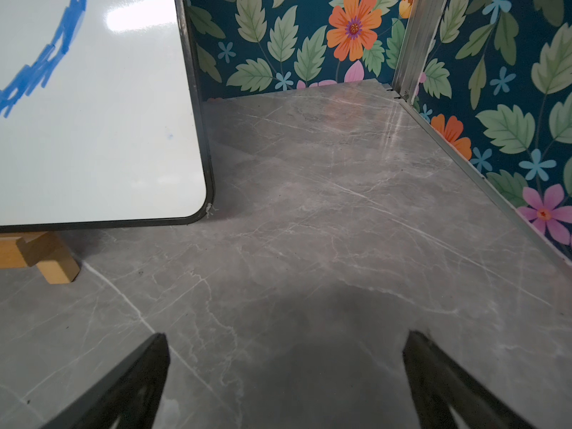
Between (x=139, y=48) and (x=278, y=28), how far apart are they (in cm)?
29.3

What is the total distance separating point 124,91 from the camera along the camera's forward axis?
14.0 centimetres

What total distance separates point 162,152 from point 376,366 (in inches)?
7.53

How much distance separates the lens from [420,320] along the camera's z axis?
17.8cm

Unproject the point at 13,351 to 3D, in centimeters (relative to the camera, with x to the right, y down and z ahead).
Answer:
(-19.5, 9.1, 16.9)

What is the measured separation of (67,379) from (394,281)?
24.2 cm

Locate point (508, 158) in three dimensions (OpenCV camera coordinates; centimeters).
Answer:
(25.7, -6.0, 28.5)

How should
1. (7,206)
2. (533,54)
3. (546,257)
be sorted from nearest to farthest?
(7,206)
(546,257)
(533,54)

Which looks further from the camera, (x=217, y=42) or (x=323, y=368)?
(x=217, y=42)

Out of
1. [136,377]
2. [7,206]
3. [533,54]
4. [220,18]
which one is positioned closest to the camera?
[136,377]

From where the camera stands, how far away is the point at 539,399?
149mm

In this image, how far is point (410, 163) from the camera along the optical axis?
0.959 feet

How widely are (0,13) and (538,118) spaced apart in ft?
1.422

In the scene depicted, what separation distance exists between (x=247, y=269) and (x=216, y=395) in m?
0.083

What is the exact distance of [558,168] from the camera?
242 mm

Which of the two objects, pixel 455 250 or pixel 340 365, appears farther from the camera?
pixel 455 250

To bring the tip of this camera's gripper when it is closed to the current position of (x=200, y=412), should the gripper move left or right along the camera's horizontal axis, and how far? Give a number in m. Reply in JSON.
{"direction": "left", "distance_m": 0.050}

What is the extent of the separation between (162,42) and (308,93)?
1.053 feet

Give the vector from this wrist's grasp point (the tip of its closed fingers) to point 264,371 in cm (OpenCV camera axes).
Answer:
(-1.2, 4.7, 6.3)

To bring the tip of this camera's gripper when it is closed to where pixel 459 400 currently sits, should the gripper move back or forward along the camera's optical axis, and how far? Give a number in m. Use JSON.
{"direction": "back", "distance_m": 0.027}

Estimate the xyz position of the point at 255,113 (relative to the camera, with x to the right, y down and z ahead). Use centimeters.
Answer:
(-4.9, -14.9, 37.4)

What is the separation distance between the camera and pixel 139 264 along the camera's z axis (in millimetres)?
209

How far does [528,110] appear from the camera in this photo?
261 millimetres

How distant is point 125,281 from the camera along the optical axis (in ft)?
0.656

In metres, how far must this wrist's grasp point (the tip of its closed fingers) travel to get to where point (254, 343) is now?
0.084

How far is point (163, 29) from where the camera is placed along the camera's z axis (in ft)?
0.421

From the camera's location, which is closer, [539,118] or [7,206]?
[7,206]
